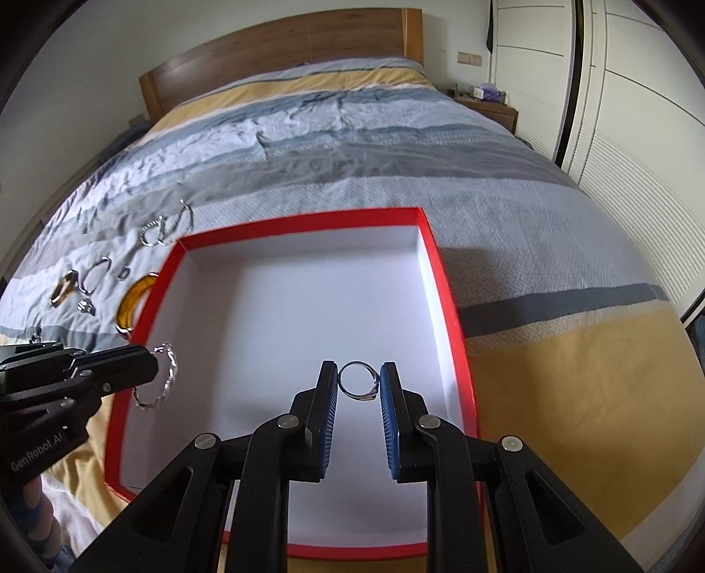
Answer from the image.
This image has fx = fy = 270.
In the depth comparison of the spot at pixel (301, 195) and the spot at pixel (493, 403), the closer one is the spot at pixel (493, 403).
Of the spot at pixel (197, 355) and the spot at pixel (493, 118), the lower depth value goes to the spot at pixel (197, 355).
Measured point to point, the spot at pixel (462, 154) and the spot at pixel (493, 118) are 50.8 inches apart.
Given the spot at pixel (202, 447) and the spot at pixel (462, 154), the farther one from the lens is the spot at pixel (462, 154).
